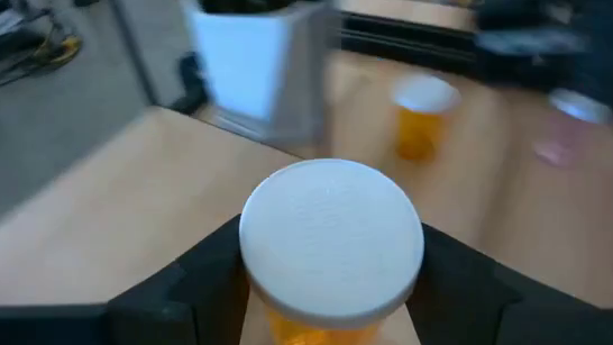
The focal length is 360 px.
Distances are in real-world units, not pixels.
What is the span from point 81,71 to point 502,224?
2566 millimetres

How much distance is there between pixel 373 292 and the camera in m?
0.081

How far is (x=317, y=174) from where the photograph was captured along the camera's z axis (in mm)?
100

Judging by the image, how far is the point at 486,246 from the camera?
0.287 metres

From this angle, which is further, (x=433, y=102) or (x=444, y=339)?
(x=433, y=102)

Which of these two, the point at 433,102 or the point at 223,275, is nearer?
the point at 223,275

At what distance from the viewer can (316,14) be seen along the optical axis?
0.301m

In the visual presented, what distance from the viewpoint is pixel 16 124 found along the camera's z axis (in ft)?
6.032

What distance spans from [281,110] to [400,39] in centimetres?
25.6

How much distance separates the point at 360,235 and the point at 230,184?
0.220 m

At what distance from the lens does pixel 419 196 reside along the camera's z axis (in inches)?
12.86

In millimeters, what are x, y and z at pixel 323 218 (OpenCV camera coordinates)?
(4, 11, 91)

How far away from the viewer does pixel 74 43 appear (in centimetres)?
243.0

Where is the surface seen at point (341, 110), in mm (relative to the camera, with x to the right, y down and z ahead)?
(40, -72, 423)

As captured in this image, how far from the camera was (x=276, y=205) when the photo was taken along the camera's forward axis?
3.70 inches

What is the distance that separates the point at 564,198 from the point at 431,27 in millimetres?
291

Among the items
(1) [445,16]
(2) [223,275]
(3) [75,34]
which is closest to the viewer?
(2) [223,275]

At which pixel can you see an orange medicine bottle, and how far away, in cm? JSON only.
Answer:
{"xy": [329, 237], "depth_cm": 8.8}
